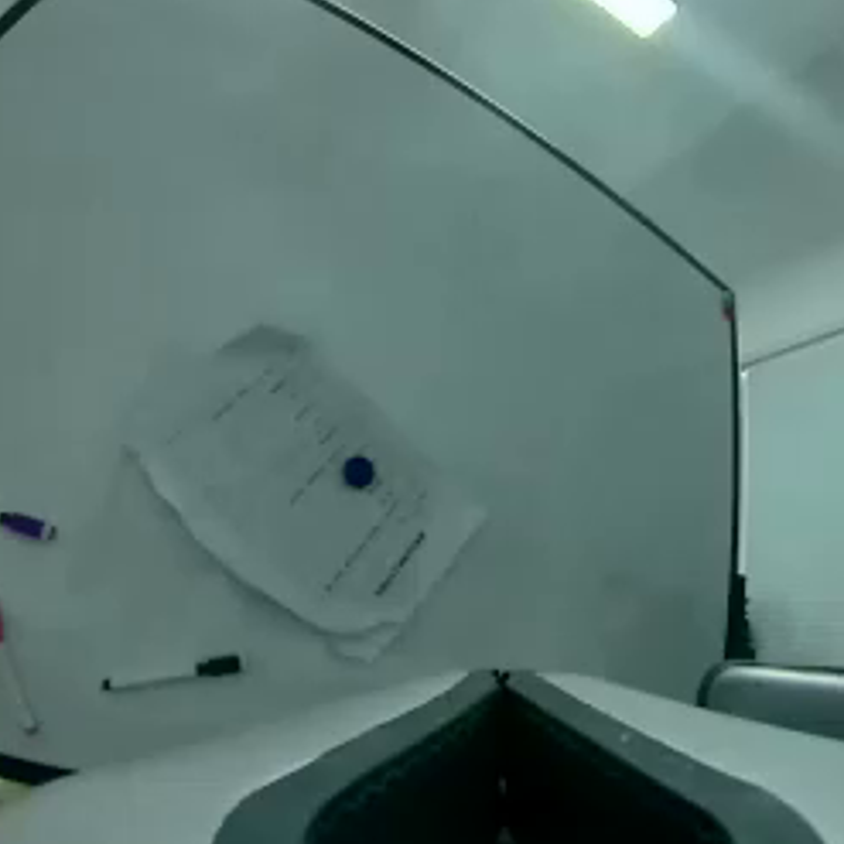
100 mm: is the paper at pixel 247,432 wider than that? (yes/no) Yes
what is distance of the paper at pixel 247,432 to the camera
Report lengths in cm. Its depth is about 45.9 cm.
